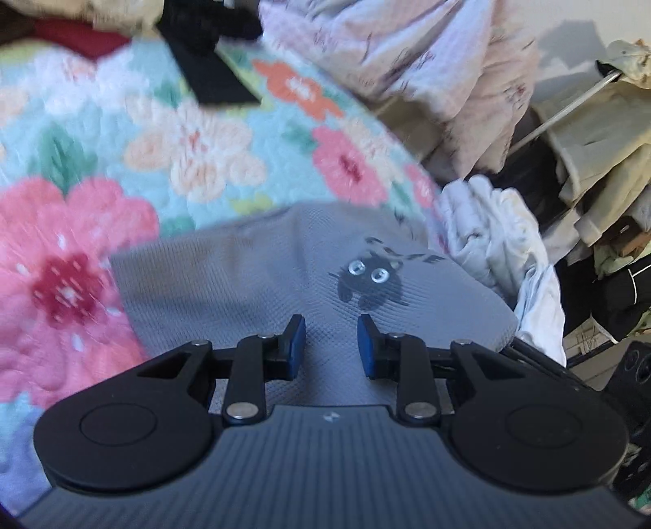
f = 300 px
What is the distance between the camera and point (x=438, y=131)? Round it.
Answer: Roughly 83 cm from the viewpoint.
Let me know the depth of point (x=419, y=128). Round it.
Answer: Looks like 86 cm.
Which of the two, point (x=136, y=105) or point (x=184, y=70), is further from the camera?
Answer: Point (x=184, y=70) is the farther one.
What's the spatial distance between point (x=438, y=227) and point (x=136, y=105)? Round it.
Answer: Around 56 cm, point to point.
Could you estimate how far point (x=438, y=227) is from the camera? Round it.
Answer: It's about 59 cm away.
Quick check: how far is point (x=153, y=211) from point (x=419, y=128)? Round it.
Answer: I'd say 87 cm.
